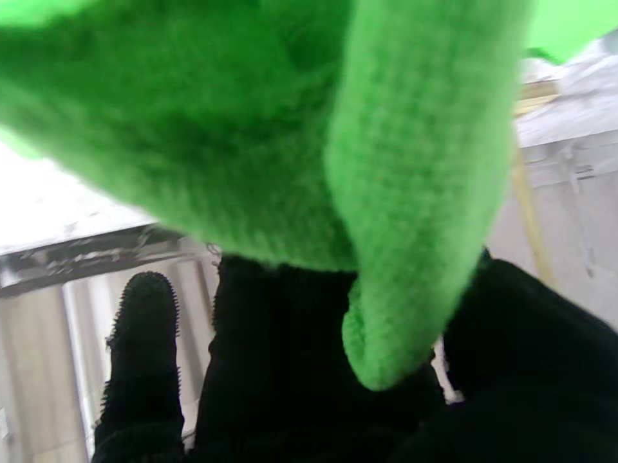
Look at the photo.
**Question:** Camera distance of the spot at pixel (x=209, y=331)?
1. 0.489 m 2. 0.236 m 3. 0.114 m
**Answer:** 1

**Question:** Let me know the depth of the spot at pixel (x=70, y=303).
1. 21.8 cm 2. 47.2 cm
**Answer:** 2

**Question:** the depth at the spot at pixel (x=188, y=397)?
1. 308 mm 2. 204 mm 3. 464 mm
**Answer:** 3

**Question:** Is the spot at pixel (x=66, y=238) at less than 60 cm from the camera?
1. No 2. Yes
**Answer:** 2

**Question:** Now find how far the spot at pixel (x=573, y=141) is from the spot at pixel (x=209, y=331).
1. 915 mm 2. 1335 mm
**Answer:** 1

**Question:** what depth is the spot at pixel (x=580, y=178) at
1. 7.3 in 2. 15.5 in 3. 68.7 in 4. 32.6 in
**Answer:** 4

